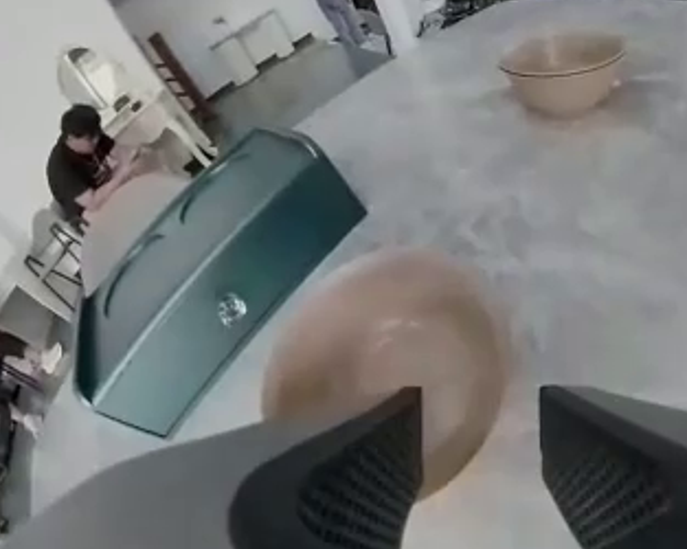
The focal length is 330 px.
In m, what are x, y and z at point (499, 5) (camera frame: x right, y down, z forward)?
(0.262, -0.535, 0.476)

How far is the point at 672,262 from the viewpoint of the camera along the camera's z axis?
12.0 cm

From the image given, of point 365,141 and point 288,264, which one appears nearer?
point 288,264

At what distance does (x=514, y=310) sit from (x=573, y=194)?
97mm

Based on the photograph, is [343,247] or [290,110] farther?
[290,110]

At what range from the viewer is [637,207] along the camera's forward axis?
147 millimetres

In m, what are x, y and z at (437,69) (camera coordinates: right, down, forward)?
(0.114, -0.289, 0.402)

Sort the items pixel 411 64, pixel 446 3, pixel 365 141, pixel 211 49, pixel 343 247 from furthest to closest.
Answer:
pixel 211 49, pixel 446 3, pixel 411 64, pixel 365 141, pixel 343 247

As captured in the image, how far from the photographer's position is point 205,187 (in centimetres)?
32.4

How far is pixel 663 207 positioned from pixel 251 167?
0.32m

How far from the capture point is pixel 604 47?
0.19m

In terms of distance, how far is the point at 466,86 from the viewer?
0.34m

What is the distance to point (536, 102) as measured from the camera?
22.0cm

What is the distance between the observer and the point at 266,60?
4886mm

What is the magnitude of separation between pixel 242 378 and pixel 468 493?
18.4cm

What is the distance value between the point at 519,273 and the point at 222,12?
5.86m

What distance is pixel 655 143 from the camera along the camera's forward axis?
157mm

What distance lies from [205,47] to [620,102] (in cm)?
580.2

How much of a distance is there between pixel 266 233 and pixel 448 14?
6.990 feet

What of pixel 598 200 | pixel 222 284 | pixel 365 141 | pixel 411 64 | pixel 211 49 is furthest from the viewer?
pixel 211 49

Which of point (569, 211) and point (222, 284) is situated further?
point (222, 284)

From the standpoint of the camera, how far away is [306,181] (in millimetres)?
246

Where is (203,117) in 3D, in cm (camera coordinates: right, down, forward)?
(-197.4, -196.6, 431.5)
